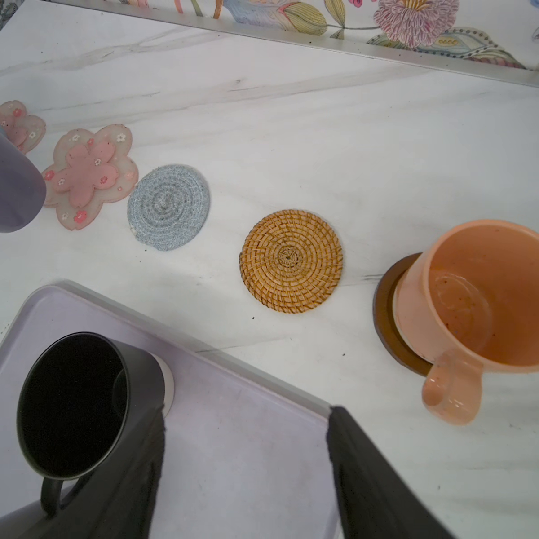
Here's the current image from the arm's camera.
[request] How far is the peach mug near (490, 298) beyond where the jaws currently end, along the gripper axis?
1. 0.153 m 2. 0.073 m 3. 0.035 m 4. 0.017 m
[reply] 1
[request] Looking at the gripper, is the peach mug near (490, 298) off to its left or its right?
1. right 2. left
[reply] 1
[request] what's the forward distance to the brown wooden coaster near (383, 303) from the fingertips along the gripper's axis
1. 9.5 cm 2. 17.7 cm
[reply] 2
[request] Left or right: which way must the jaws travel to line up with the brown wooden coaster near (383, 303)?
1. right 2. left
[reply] 1
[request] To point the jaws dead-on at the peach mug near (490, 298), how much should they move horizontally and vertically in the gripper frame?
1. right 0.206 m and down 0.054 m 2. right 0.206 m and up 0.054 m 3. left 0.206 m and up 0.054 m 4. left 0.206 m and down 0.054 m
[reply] 1
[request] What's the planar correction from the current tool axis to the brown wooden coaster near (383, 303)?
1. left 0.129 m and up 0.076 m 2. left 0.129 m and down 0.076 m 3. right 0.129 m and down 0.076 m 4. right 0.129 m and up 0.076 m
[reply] 3
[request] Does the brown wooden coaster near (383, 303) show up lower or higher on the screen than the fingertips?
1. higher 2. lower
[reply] 1
